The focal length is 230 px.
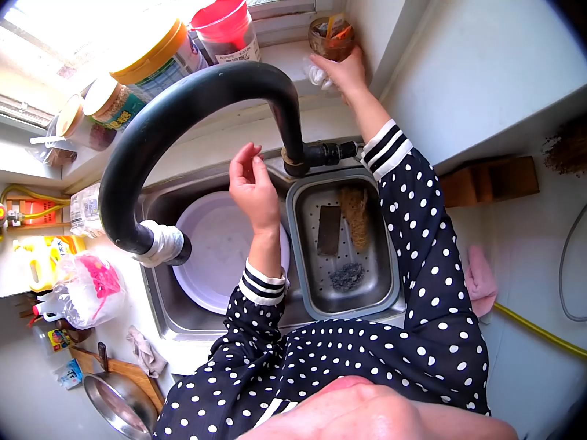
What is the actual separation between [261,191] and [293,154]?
89 mm

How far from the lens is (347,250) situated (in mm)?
559

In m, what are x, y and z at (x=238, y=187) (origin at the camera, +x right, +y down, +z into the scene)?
(-0.075, -0.046, 0.302)

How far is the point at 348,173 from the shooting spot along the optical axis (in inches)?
18.81

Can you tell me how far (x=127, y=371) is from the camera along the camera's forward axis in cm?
41.3

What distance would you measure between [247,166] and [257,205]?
62 millimetres

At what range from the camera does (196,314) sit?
54.9 centimetres

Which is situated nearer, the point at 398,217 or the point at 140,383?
the point at 398,217

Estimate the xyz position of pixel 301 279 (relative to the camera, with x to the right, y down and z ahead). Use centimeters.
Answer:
(1.8, 12.9, 47.4)

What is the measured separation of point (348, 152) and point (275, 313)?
295mm

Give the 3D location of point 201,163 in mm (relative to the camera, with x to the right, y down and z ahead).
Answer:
(-209, -131, 470)

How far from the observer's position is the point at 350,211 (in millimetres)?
522

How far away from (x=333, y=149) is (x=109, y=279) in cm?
57.4

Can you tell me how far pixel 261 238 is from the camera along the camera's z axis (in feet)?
1.047

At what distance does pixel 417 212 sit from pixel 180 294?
616mm

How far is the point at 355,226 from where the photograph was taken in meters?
0.513

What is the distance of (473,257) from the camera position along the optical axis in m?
0.387

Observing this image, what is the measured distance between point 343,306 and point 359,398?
50.8 centimetres

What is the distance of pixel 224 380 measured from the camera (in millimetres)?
202
